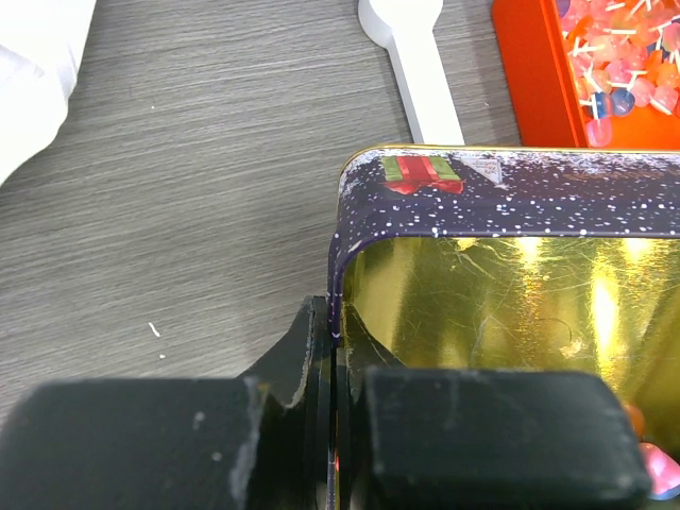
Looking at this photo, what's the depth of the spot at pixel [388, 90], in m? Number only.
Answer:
0.311
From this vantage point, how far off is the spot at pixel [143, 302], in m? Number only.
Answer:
0.264
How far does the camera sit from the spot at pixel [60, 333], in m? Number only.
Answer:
0.252
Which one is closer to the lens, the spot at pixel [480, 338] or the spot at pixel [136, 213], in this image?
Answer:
spot at pixel [480, 338]
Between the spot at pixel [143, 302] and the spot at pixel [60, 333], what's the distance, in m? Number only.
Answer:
0.051
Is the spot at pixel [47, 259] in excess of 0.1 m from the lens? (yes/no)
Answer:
yes
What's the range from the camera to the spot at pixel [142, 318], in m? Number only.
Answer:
0.263
